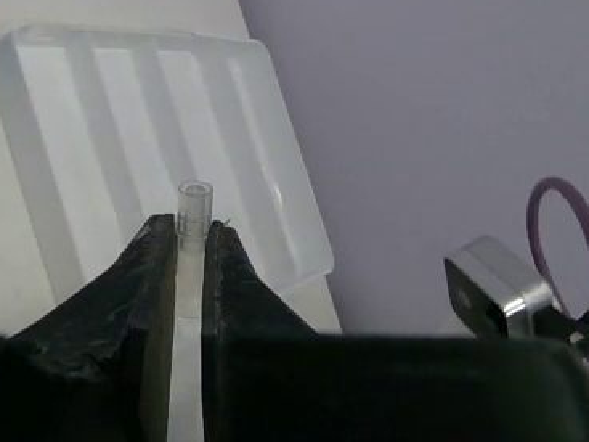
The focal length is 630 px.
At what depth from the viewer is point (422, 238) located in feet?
2.484

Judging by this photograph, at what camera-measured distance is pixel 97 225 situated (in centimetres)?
47.7

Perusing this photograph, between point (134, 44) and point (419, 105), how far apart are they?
341mm

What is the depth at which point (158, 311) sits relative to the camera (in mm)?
93

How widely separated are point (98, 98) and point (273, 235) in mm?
247

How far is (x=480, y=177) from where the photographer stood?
71.8cm

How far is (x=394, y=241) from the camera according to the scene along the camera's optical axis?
0.774 m

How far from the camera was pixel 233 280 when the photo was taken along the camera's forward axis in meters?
0.104

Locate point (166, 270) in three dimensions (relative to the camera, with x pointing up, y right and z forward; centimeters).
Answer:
(-0.9, -2.2, 10.8)

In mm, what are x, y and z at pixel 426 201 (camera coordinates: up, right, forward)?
(23, 149, 748)

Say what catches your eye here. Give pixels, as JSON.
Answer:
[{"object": "thin clear tube", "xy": [194, 233]}]

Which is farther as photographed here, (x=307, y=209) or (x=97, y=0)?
(x=307, y=209)

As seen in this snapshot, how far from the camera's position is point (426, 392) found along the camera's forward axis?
0.034 m

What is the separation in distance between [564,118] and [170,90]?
0.401m

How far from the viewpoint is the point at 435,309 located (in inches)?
30.10

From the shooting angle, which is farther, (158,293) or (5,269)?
(5,269)

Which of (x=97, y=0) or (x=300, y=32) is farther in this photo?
(x=300, y=32)

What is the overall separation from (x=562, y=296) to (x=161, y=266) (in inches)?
26.21
